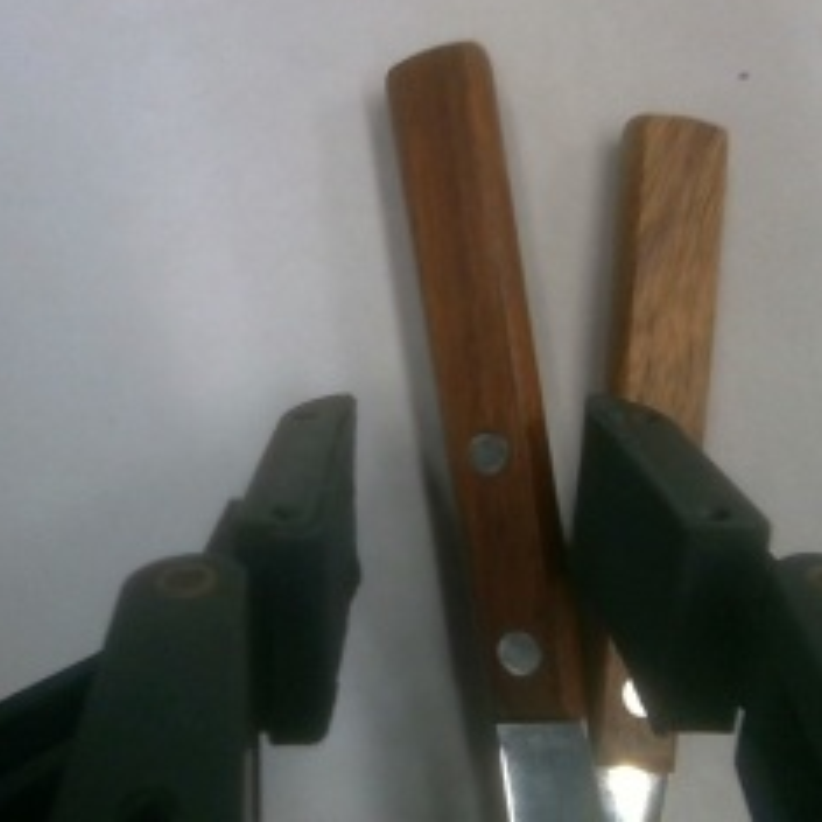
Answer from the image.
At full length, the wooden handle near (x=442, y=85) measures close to 0.096 m.
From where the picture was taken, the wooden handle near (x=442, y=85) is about 0.113 m away.
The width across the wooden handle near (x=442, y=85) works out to 0.013 m.
